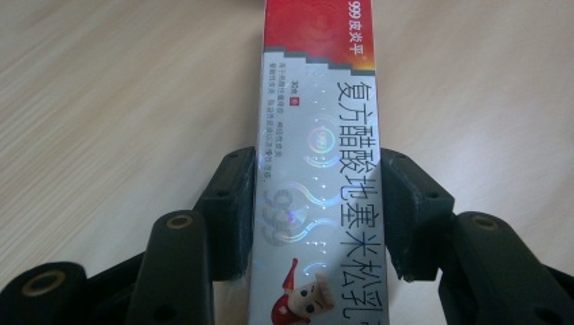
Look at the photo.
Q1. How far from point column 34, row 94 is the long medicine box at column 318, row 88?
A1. ~130 millimeters

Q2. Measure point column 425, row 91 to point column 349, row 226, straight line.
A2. ~76 millimeters

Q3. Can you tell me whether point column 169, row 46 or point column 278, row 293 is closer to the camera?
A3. point column 278, row 293

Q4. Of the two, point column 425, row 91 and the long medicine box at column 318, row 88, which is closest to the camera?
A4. the long medicine box at column 318, row 88

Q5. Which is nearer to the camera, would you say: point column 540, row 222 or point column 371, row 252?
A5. point column 371, row 252

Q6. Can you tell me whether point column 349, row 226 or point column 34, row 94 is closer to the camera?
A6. point column 349, row 226

